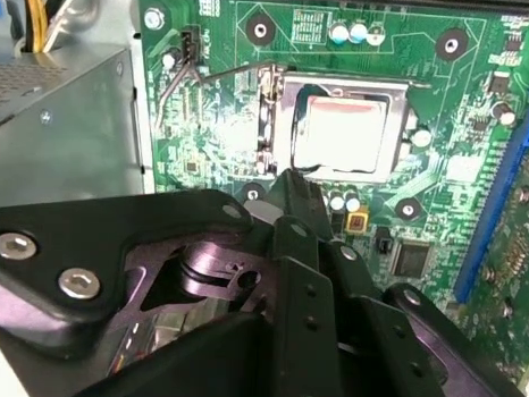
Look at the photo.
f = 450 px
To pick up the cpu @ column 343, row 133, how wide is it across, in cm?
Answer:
The cpu @ column 343, row 133: about 3.7 centimeters.
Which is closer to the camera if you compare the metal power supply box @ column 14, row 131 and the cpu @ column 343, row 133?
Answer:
the metal power supply box
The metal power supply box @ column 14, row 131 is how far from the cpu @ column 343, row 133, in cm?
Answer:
Best guess: 12.5 centimeters.
